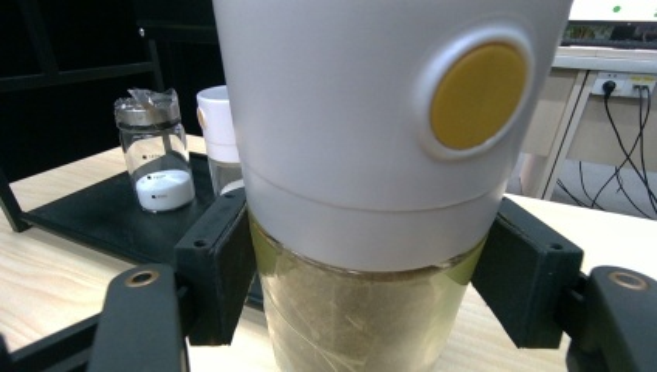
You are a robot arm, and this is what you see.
What's the range from the camera to the jar at (146, 112)? From the lens, the jar at (146, 112) is about 0.300 m away.
How long is the jar at (146, 112) please? The span of the jar at (146, 112) along its longest direction is 0.118 m.
